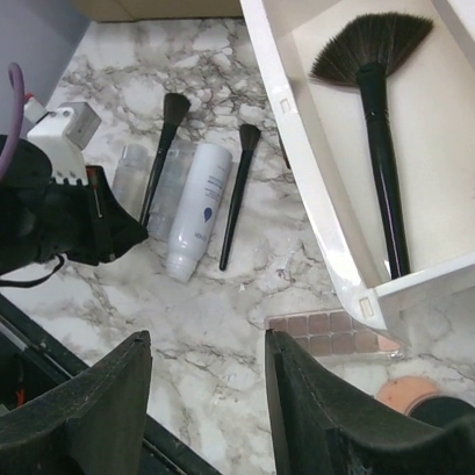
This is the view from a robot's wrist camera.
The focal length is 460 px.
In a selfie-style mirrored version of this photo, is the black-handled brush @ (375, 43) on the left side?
Yes.
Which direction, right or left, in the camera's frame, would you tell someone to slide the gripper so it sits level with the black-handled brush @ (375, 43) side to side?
Right.
